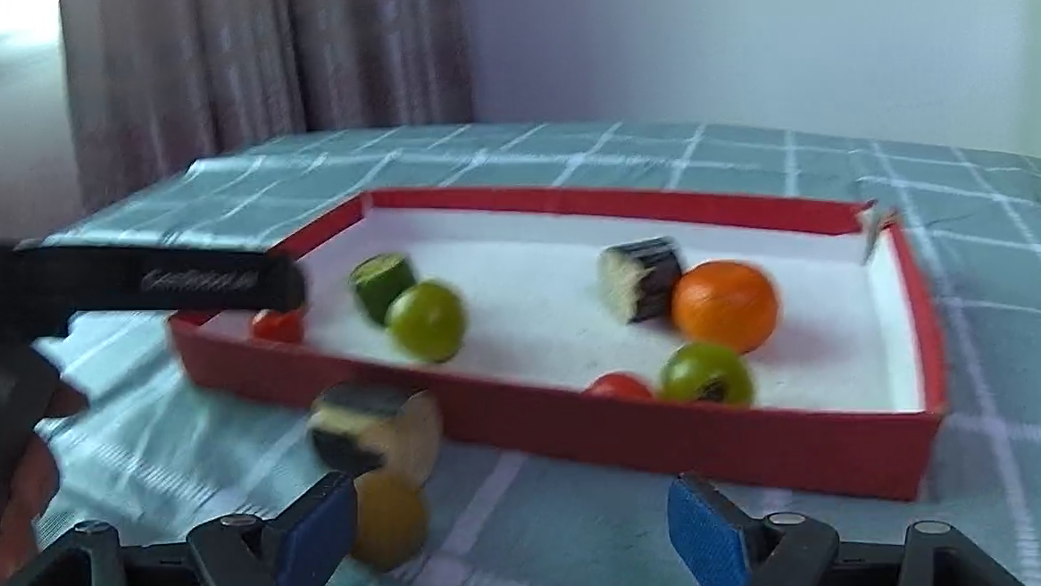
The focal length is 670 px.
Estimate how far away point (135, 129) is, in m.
0.938
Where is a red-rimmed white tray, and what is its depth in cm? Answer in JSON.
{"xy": [850, 380], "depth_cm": 24.7}
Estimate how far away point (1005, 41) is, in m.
0.772
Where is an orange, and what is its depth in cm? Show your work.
Location: (726, 304)
Edges: (674, 289), (778, 318)
Size in pixels = √((778 − 674)² + (318 − 289)²) = 108 px
Actual size ≈ 4.6 cm
Depth = focal length × actual size ÷ size in pixels = 670 × 4.6 ÷ 108 = 28.5 cm
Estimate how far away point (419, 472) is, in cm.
21.7
